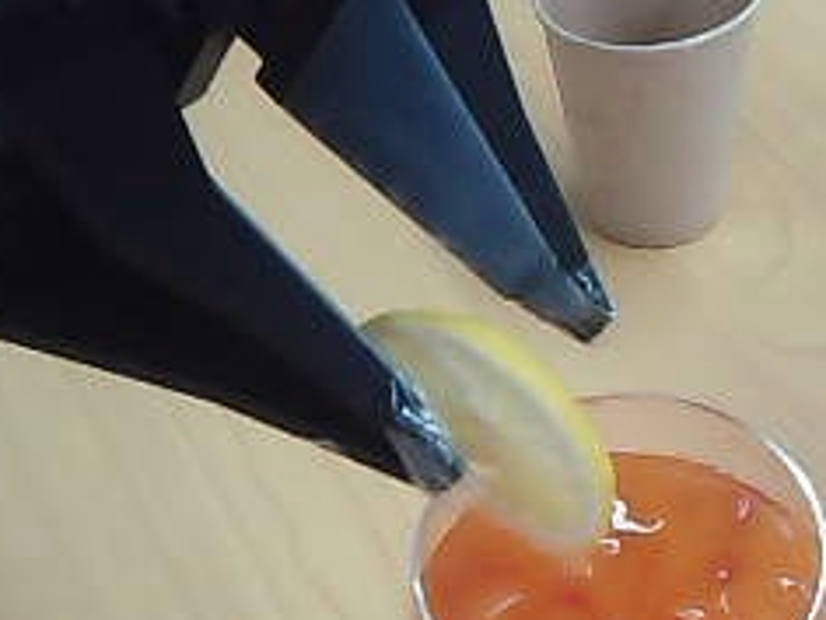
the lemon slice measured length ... 4.5 centimetres.
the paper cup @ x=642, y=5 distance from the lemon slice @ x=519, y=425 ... 35.1 centimetres.
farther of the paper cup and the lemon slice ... The paper cup.
